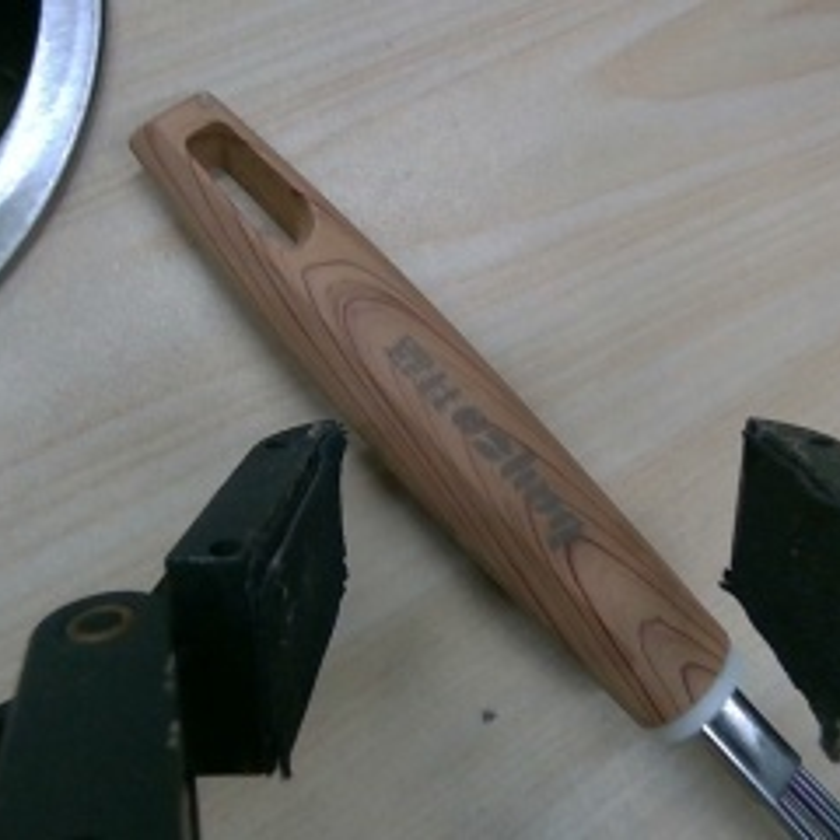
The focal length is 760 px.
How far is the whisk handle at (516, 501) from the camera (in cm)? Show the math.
Real size ~ 13.0 cm
Edge pixels: (161, 114), (712, 715)
Apparent size = sqrt((712 - 161)**2 + (715 - 114)**2) = 815 px
Distance from the camera = focal length * real size / apparent size = 760 * 13.0 / 815 = 12.1 cm
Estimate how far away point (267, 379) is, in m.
0.13
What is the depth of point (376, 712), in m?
0.13
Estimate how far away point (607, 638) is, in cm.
11.9
